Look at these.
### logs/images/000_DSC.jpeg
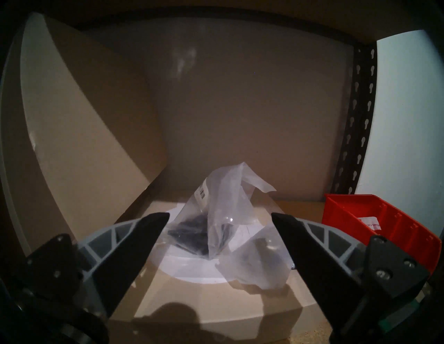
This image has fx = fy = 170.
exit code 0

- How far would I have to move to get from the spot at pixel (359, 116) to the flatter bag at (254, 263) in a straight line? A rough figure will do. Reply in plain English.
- The Euclidean distance from the spot at pixel (359, 116) to the flatter bag at (254, 263) measures 376 mm.
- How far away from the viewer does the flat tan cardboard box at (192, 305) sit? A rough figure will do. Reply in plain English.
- From the viewpoint of this photo, the flat tan cardboard box at (192, 305) is 104 mm away.
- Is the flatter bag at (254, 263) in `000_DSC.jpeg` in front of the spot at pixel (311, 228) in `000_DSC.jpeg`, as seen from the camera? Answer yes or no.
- no
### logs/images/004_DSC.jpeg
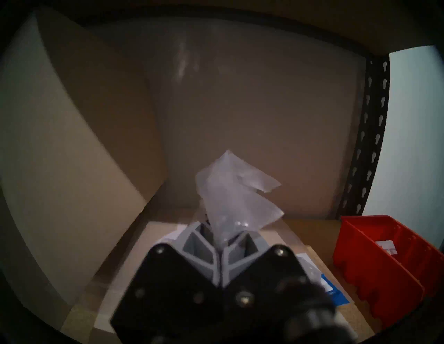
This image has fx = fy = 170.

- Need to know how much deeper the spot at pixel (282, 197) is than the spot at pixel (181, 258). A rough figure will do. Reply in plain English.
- The extra depth of the spot at pixel (282, 197) over the spot at pixel (181, 258) is 281 mm.
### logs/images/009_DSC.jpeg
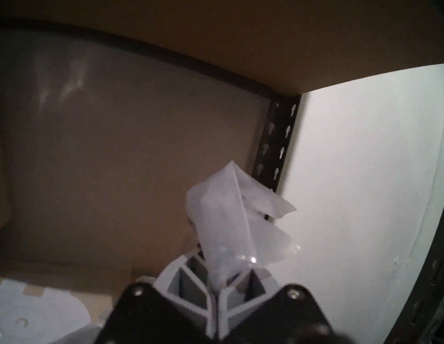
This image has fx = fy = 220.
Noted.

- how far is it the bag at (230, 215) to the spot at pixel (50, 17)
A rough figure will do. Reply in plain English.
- Straight-line distance, the bag at (230, 215) to the spot at pixel (50, 17): 344 mm.
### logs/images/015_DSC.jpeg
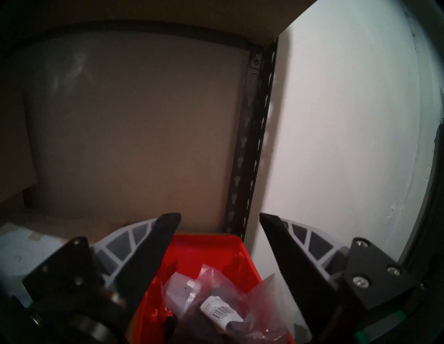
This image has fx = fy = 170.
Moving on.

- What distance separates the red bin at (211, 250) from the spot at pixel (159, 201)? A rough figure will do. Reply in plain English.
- The segment joining the red bin at (211, 250) and the spot at pixel (159, 201) has a length of 171 mm.
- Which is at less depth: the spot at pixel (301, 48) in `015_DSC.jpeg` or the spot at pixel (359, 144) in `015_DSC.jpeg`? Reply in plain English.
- When the spot at pixel (301, 48) in `015_DSC.jpeg` and the spot at pixel (359, 144) in `015_DSC.jpeg` are compared by distance to the camera, the closer is the spot at pixel (301, 48) in `015_DSC.jpeg`.
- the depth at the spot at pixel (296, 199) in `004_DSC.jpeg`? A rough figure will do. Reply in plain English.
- From the lens, the spot at pixel (296, 199) in `004_DSC.jpeg` is about 355 mm away.
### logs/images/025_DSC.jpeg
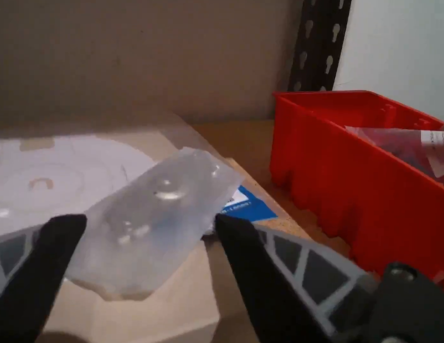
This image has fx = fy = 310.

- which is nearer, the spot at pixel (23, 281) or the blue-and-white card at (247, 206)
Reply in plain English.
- The spot at pixel (23, 281) and the blue-and-white card at (247, 206) differ in depth, and the closer of them is the spot at pixel (23, 281).
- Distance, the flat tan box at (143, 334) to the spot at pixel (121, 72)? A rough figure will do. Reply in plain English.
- The distance of the flat tan box at (143, 334) from the spot at pixel (121, 72) is about 289 mm.
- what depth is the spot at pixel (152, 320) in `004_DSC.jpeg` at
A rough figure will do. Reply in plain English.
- The z-distance from the camera to the spot at pixel (152, 320) in `004_DSC.jpeg` is 43 mm.
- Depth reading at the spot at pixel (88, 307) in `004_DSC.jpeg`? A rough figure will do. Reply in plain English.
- The distance between the camera and the spot at pixel (88, 307) in `004_DSC.jpeg` comes out to 88 mm.
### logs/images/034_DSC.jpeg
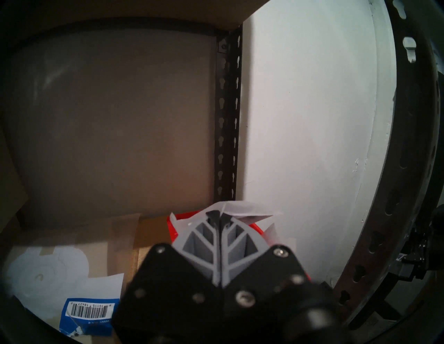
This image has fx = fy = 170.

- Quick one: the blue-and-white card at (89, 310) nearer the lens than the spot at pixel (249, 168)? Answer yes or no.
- yes
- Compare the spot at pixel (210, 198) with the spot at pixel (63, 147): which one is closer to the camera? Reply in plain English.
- Between the spot at pixel (210, 198) and the spot at pixel (63, 147), the lens is nearest to the spot at pixel (63, 147).
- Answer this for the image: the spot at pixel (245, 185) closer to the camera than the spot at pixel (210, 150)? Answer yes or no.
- no
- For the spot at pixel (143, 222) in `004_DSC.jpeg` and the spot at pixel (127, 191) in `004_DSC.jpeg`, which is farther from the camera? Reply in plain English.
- When the spot at pixel (143, 222) in `004_DSC.jpeg` and the spot at pixel (127, 191) in `004_DSC.jpeg` are compared by camera distance, the farther is the spot at pixel (143, 222) in `004_DSC.jpeg`.
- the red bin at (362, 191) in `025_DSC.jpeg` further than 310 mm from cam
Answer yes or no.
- no
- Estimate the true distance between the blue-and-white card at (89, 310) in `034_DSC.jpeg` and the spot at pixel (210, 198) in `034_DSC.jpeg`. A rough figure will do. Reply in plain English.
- From the blue-and-white card at (89, 310) in `034_DSC.jpeg` to the spot at pixel (210, 198) in `034_DSC.jpeg` it is 312 mm.
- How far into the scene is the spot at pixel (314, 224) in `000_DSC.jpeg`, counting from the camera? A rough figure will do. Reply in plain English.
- The depth of the spot at pixel (314, 224) in `000_DSC.jpeg` is 83 mm.
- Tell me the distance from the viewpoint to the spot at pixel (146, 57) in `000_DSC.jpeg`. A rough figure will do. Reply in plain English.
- The spot at pixel (146, 57) in `000_DSC.jpeg` is at a depth of 292 mm.
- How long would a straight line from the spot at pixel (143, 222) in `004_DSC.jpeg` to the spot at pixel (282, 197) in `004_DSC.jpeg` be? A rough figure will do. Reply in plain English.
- The vector from the spot at pixel (143, 222) in `004_DSC.jpeg` to the spot at pixel (282, 197) in `004_DSC.jpeg` has a length of 272 mm.
